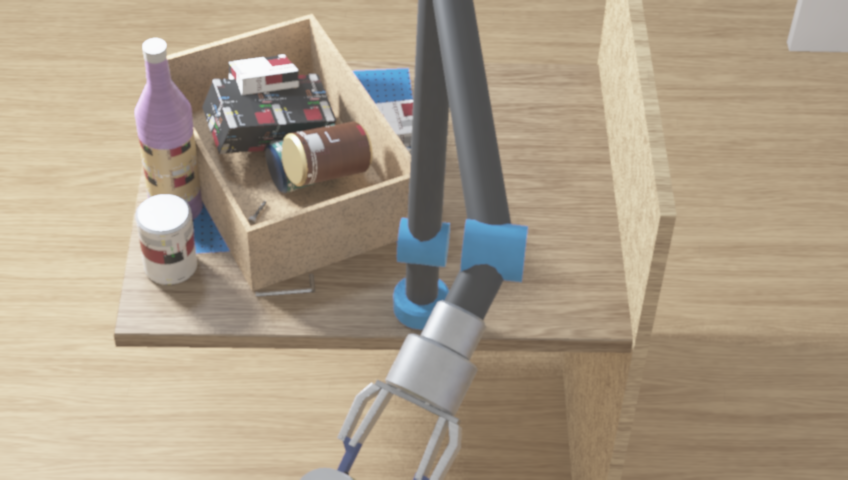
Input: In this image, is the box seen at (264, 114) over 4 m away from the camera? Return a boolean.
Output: False
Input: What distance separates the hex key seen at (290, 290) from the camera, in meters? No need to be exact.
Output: 2.1 m
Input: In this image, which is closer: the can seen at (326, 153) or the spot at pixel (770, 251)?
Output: The can seen at (326, 153)
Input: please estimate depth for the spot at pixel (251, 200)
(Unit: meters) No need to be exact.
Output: 2.2 m
